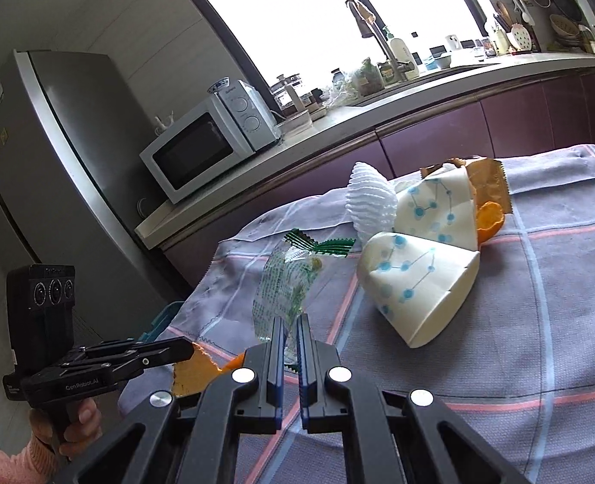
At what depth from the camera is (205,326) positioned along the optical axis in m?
0.304

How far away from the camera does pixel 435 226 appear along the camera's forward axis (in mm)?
210

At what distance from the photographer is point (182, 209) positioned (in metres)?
0.745

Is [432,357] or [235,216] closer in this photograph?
[432,357]

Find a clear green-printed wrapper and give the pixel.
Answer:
(284, 285)

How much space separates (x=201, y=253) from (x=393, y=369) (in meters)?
0.715

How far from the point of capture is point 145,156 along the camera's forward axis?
81.8 cm

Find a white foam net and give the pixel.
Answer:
(370,203)

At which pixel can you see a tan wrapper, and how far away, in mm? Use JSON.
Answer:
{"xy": [491, 183], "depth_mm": 212}

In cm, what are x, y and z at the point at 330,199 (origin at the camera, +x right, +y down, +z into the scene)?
(5.1, -6.7, 40.5)

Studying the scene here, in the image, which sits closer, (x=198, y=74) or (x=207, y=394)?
(x=207, y=394)

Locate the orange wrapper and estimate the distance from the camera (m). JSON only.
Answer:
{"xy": [193, 371], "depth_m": 0.173}

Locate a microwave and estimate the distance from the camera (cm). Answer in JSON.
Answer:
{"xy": [204, 147], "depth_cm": 80.7}

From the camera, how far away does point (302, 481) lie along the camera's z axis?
4.51 inches

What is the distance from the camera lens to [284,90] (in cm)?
95.4

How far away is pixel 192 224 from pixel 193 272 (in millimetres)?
177

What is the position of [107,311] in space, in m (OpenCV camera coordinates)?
(-0.730, 0.255, 0.798)

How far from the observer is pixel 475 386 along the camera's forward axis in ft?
0.375

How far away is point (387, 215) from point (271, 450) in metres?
0.208

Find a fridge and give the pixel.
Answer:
(49, 169)

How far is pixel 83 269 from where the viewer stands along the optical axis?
2.301 ft

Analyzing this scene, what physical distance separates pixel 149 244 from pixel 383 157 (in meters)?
0.733

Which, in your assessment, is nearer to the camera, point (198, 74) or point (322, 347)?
point (322, 347)
